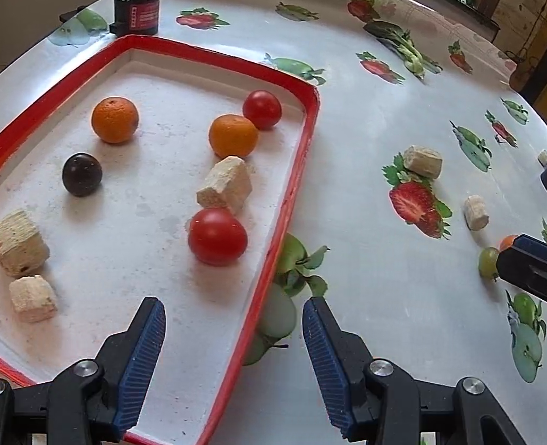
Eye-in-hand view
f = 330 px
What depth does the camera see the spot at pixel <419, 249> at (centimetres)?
24.4
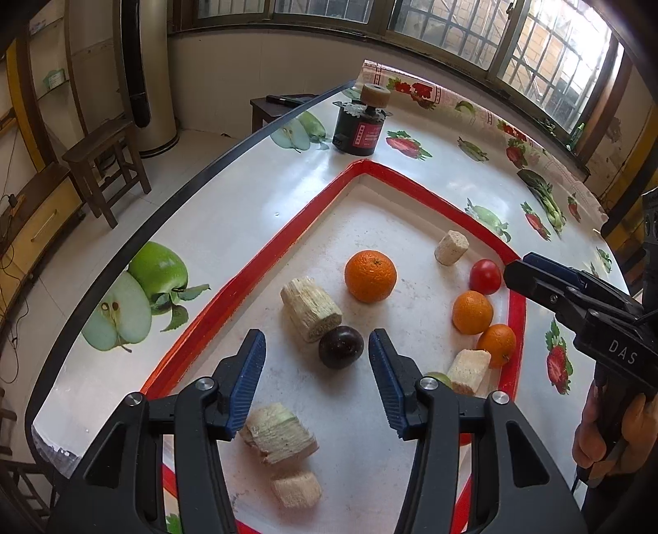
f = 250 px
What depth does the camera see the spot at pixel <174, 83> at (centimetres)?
126.5
